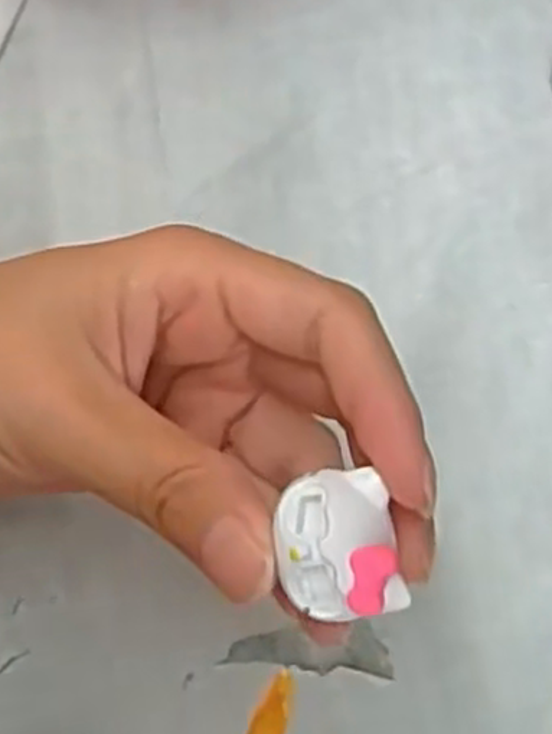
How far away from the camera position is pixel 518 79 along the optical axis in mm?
280

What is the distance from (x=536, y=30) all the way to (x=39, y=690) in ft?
0.74

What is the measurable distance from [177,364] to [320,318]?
0.04 metres

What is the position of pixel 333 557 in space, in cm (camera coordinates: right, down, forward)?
(1.0, 3.1, 16.8)

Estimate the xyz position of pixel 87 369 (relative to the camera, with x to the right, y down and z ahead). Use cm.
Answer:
(-3.5, 0.0, 18.7)

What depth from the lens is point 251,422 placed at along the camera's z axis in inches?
8.45

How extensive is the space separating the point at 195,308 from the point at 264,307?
14mm

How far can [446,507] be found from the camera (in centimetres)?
25.9

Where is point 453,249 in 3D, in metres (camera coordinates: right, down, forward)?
(0.049, -0.032, 0.273)

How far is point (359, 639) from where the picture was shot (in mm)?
257

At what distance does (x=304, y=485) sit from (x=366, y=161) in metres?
0.13

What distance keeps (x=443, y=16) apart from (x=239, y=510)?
0.572 feet

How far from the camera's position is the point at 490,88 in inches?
11.00

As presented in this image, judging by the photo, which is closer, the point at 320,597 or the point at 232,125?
the point at 320,597

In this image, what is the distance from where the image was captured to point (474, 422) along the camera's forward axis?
0.27 meters

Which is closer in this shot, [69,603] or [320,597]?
[320,597]

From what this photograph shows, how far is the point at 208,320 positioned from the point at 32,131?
0.12 meters

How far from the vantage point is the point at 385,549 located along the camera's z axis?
16.9cm

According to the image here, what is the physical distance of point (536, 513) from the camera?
0.26 meters

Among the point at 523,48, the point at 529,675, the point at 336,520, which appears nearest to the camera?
the point at 336,520

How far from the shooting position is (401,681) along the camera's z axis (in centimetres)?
25.6

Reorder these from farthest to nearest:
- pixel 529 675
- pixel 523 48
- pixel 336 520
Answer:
pixel 523 48 > pixel 529 675 > pixel 336 520

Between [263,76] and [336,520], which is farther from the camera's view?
[263,76]
